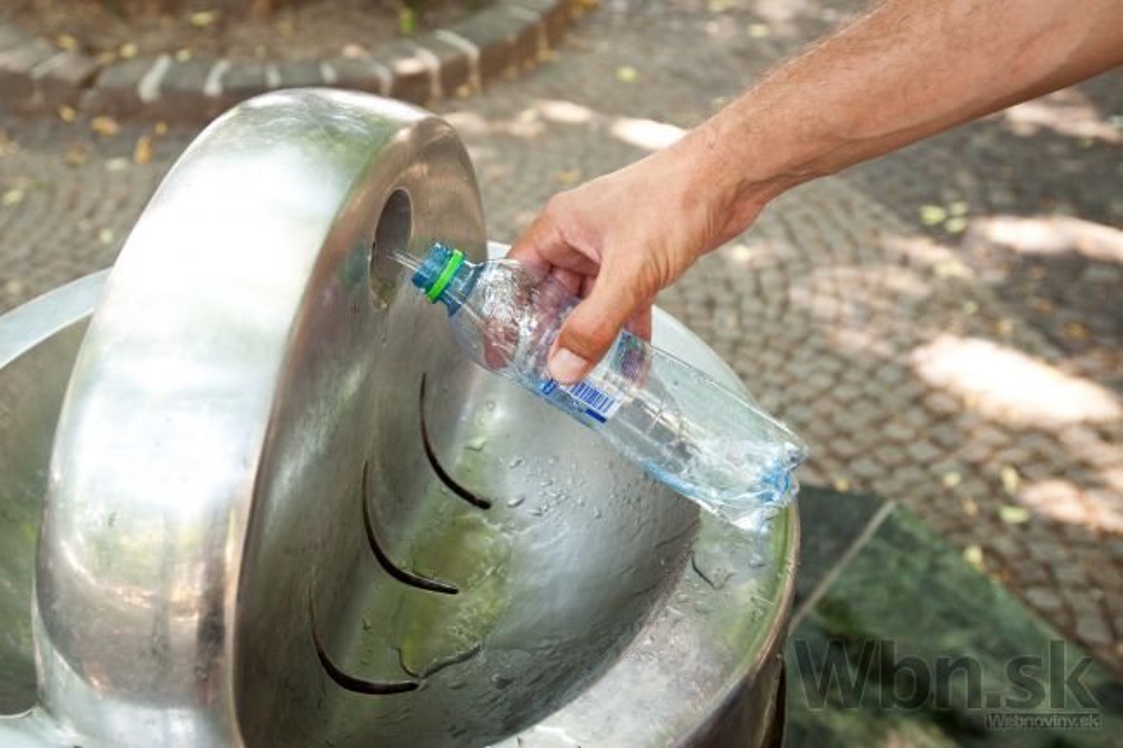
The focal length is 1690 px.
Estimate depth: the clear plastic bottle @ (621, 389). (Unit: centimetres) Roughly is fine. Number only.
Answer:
81
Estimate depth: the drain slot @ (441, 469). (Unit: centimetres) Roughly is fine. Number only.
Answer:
83
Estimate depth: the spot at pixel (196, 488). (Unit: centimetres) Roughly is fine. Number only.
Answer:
60
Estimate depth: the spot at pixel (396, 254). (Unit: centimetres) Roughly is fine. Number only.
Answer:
73
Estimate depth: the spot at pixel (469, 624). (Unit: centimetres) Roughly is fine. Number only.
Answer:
78
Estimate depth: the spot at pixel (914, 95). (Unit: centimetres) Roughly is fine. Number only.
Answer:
76
